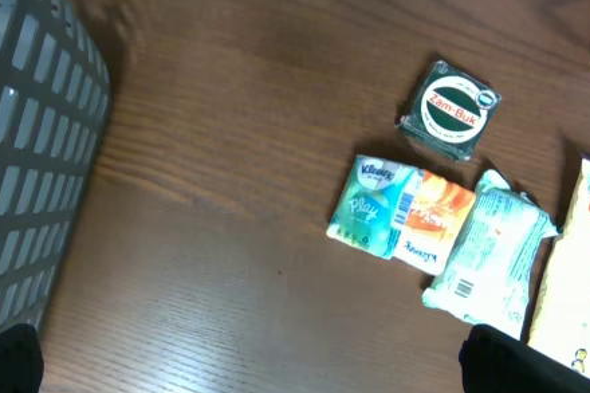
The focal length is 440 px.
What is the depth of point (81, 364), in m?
0.381
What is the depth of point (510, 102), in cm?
38.3
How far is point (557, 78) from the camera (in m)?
0.383
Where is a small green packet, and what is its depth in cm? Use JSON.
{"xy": [453, 106], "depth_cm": 36.0}
